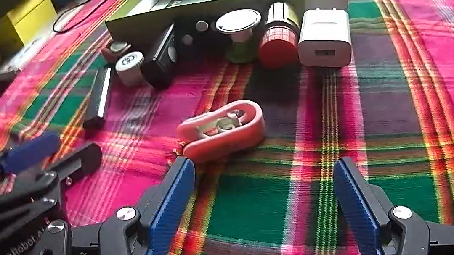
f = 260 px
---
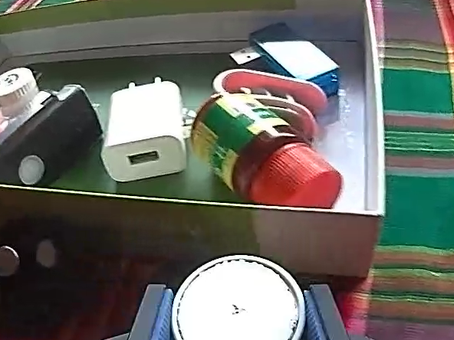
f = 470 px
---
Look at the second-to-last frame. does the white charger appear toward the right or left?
Right.
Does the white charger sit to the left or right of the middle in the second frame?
Left.
